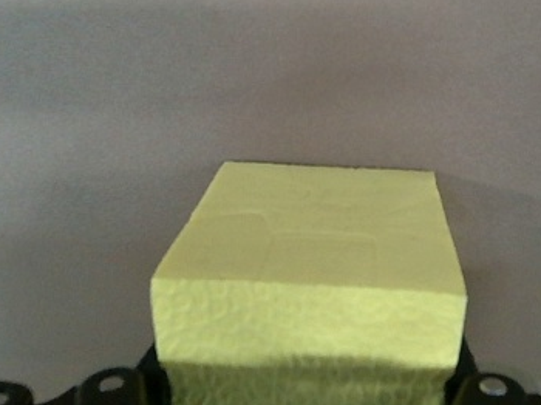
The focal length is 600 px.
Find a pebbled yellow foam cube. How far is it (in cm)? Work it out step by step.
Location: (308, 288)
Endpoints: (155, 323), (462, 323)
Span in pixels = 462 − 155 = 307 px
Physical span ≈ 6.0 cm
Distance = focal length × physical span ÷ span in pixels = 600 × 6.0 ÷ 307 = 11.7 cm
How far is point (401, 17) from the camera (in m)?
0.157
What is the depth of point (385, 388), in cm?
12.1
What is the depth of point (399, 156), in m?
0.172
